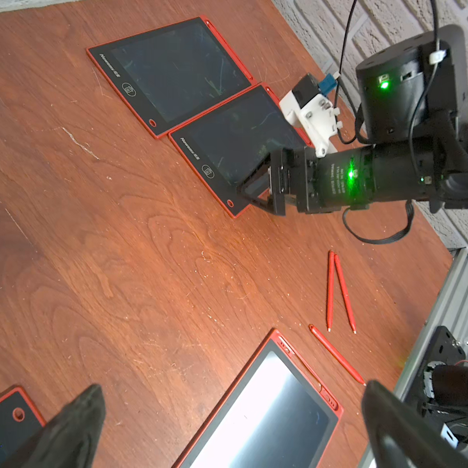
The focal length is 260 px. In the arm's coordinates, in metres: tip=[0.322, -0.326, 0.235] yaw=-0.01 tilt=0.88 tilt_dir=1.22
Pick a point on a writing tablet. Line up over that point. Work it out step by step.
Writing tablet: pixel (230, 139)
Going straight down, the gripper lands at: (161, 357)
Offset right in the image ~ 0.073 m
Offset up in the image ~ 0.283 m
Image right, in the arm's axes = (cos(yaw), sin(yaw)) = (cos(-0.01), sin(-0.01)) = (1.000, -0.010)
Image up, in the arm's axes = (-sin(yaw), cos(yaw)) = (0.010, 1.000)
Move = offset right * image right + offset up * image up = 0.073 * (1.000, -0.010) + 0.283 * (0.010, 1.000) = (0.076, 0.282) m
Goal = tip + move = (0.322, -0.326) + (0.076, 0.282) = (0.398, -0.044) m
Length of the move = sqrt(0.076**2 + 0.282**2) = 0.292 m
Lined up before moving (within 0.02 m)? 0.292 >= 0.02, so no
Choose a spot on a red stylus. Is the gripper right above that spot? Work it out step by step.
Red stylus: pixel (341, 280)
Going straight down, the gripper lands at: (161, 357)
Offset right in the image ~ 0.262 m
Offset up in the image ~ 0.097 m
Image right, in the arm's axes = (cos(yaw), sin(yaw)) = (cos(-0.01), sin(-0.01)) = (1.000, -0.010)
Image up, in the arm's axes = (-sin(yaw), cos(yaw)) = (0.010, 1.000)
Move = offset right * image right + offset up * image up = 0.262 * (1.000, -0.010) + 0.097 * (0.010, 1.000) = (0.263, 0.094) m
Goal = tip + move = (0.322, -0.326) + (0.263, 0.094) = (0.585, -0.232) m
Length of the move = sqrt(0.263**2 + 0.094**2) = 0.279 m
Lined up (within 0.02 m)? 0.279 >= 0.02, so no
